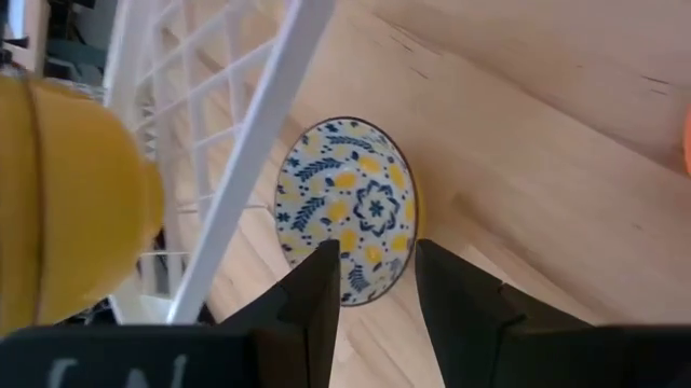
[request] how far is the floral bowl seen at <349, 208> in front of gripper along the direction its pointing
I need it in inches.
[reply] 6.3
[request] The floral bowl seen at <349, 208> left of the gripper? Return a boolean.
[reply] true
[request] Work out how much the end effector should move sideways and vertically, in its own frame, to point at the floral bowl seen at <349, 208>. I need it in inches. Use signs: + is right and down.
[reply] (-0.4, 1.8)
